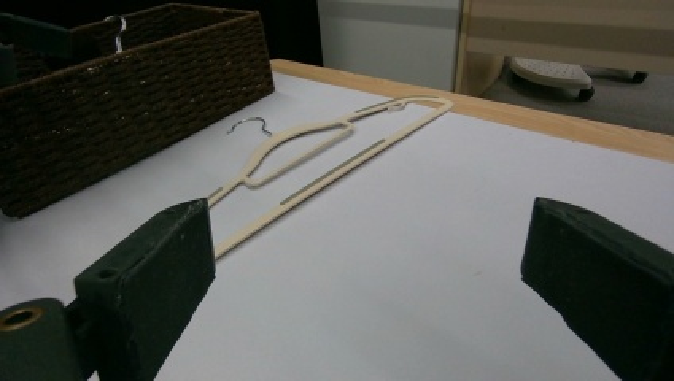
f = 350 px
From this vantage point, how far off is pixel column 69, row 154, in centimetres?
37.5 centimetres
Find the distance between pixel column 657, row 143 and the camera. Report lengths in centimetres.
38.0 centimetres
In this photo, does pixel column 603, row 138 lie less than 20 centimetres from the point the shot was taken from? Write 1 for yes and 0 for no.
0
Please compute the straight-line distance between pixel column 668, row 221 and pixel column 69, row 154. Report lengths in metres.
0.568 metres
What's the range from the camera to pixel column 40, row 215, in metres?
0.370 metres
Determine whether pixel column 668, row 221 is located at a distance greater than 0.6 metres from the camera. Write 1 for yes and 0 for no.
0
